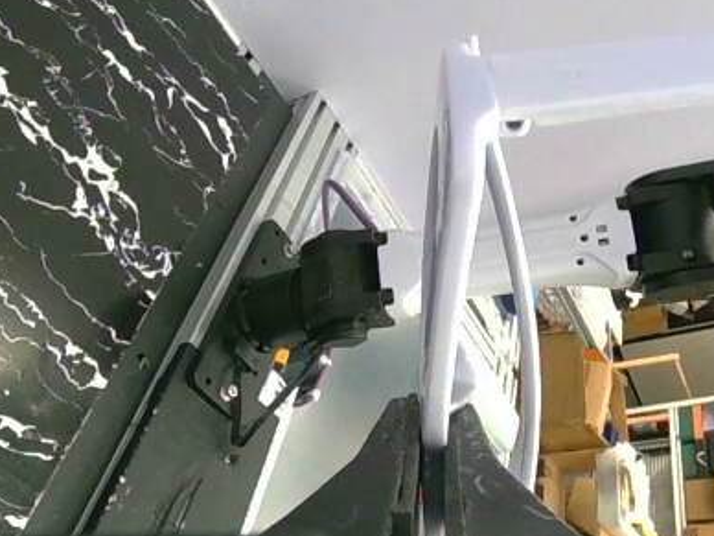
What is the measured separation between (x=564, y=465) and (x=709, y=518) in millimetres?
1190

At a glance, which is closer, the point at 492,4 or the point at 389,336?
the point at 492,4

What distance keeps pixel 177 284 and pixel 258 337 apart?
80mm

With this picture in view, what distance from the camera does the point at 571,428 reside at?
102.34 inches

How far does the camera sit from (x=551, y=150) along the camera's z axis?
85.0 centimetres

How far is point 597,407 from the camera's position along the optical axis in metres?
2.652

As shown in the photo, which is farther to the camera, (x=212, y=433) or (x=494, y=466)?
(x=212, y=433)

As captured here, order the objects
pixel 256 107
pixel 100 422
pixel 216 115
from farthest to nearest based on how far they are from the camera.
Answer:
pixel 256 107, pixel 216 115, pixel 100 422

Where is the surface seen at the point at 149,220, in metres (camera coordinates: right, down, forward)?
(-0.162, -0.037, 0.592)

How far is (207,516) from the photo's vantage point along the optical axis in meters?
0.552

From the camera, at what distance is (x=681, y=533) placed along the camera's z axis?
11.060 ft

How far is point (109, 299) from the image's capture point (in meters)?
0.539

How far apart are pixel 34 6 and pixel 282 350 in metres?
0.326

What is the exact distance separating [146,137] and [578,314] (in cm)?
109.2

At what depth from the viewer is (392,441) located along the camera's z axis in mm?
112

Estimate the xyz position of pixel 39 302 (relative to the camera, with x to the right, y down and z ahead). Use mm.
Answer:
(-206, 24, 492)

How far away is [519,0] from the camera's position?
0.727 m

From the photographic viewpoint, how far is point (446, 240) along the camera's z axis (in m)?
0.115

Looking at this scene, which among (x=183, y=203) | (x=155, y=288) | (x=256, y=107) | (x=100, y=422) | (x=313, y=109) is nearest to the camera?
(x=100, y=422)

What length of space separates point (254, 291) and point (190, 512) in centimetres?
18.9

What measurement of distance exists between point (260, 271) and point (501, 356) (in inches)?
22.77

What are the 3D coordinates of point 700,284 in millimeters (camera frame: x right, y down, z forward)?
(235, 11, 468)

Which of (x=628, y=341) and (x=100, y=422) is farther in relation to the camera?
(x=628, y=341)
